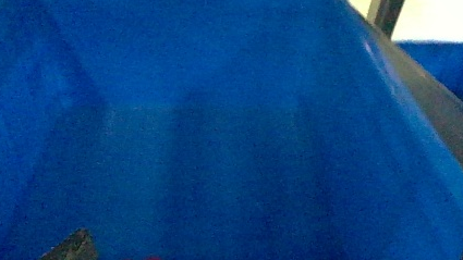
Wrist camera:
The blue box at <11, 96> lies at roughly 39.4 cm from the camera.
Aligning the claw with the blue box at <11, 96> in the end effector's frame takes 21.4 cm to the left and 8.5 cm down.
